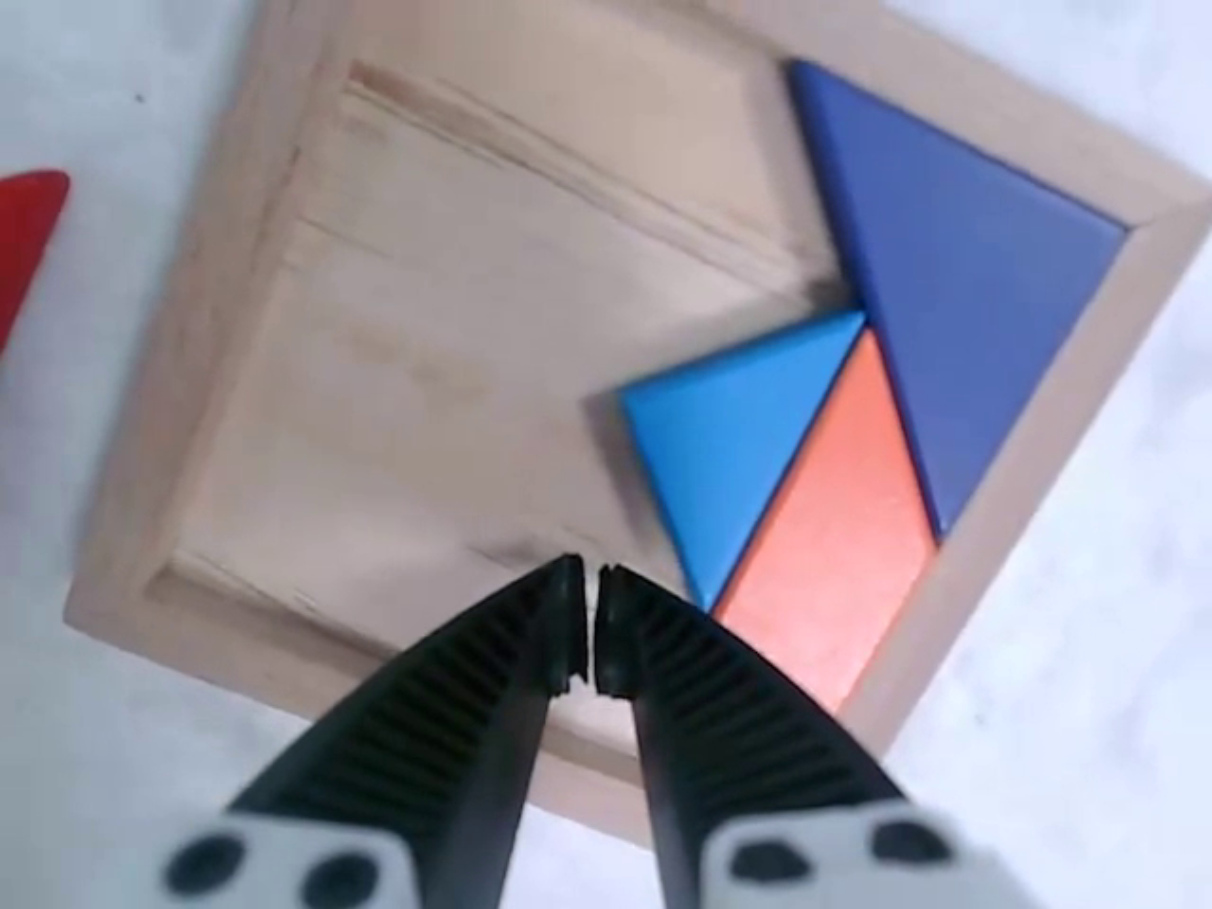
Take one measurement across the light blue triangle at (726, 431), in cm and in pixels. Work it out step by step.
Real span ≈ 2.3 cm
Opposite edges: (637, 384), (789, 465)
Span in the image = sqrt((789 - 637)^2 + (465 - 384)^2) = 172 px
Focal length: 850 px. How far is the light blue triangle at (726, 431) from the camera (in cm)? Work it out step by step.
Distance = focal length * real span / span in the image = 850 * 2.3 / 172 = 11.4 cm
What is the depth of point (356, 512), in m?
0.12
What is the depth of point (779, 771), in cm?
8.6
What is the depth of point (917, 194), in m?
0.11
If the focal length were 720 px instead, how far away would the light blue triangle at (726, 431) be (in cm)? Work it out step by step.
Distance = focal length * real span / span in the image = 720 * 2.3 / 172 = 9.6 cm
